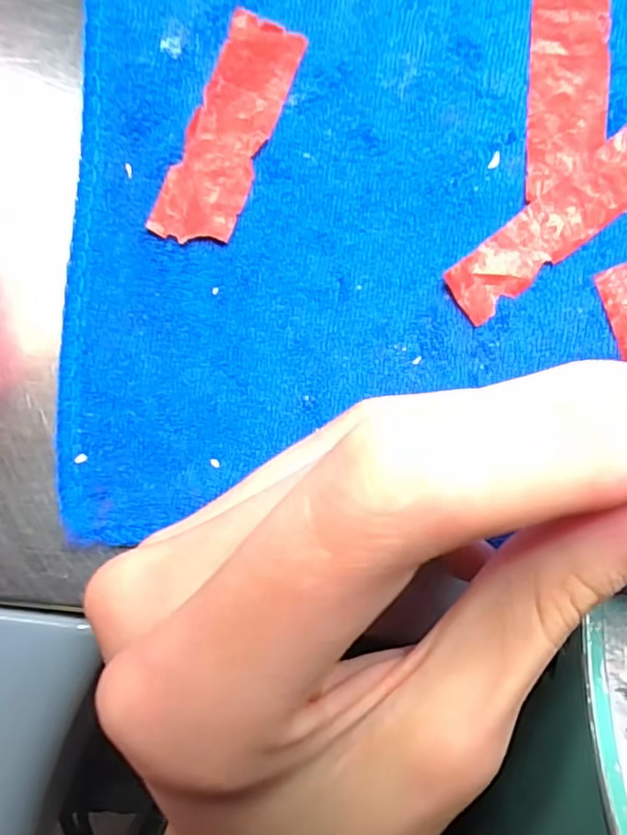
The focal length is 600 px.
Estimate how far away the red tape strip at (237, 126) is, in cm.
14.9
